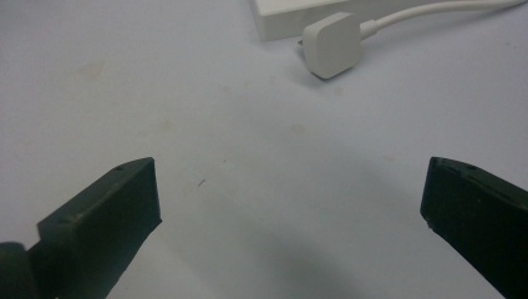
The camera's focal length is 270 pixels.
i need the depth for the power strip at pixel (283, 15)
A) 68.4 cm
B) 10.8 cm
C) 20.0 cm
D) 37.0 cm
C)
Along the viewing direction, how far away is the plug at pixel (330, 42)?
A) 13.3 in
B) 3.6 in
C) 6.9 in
C)
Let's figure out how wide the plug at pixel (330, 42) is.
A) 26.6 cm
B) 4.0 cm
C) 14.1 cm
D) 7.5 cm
B)
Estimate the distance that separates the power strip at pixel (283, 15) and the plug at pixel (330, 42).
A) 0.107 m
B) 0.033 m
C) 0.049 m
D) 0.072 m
C)
